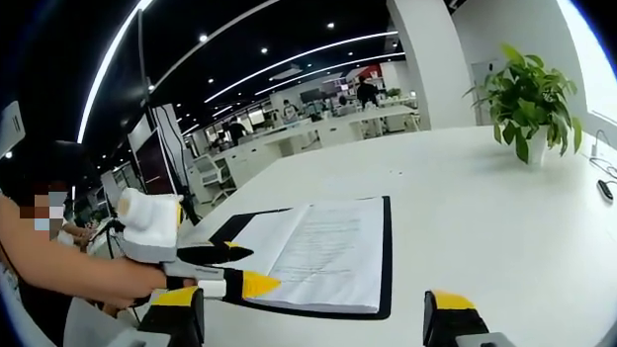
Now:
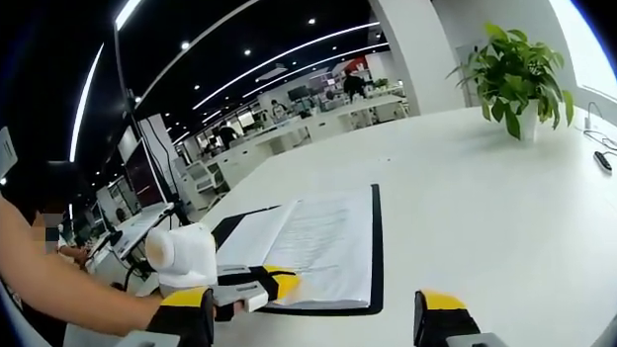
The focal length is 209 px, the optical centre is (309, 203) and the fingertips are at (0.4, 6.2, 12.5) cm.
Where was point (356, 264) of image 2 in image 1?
[367, 270]
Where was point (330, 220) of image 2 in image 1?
[342, 228]
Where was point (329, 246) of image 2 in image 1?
[341, 252]
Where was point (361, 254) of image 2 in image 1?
[371, 262]
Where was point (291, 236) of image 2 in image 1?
[303, 239]
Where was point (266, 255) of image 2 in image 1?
[278, 256]
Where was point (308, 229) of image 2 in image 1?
[320, 234]
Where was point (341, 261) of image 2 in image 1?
[353, 266]
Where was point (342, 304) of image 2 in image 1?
[352, 309]
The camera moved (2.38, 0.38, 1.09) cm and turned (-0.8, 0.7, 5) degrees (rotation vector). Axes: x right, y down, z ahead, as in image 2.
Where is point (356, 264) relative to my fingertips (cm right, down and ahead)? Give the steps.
Same point in image 1: (367, 270)
Lens distortion: too large to triangulate
Depth by eye ≈ 26.7 cm
Right of the camera ≈ 6.2 cm
Down from the camera ≈ 8.2 cm
Offset = (right, down, depth) - fingertips = (6.2, 8.2, 26.7) - (0.4, 6.2, 12.5) = (5.8, 2.0, 14.2) cm
Between the fingers? no
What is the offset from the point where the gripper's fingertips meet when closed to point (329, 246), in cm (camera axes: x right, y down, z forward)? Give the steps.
Same point in image 1: (341, 252)
Lens distortion: too large to triangulate
Depth by eye ≈ 32.2 cm
Right of the camera ≈ 3.1 cm
Down from the camera ≈ 6.9 cm
Offset = (right, down, depth) - fingertips = (3.1, 6.9, 32.2) - (0.4, 6.2, 12.5) = (2.7, 0.7, 19.7) cm
Between the fingers? no
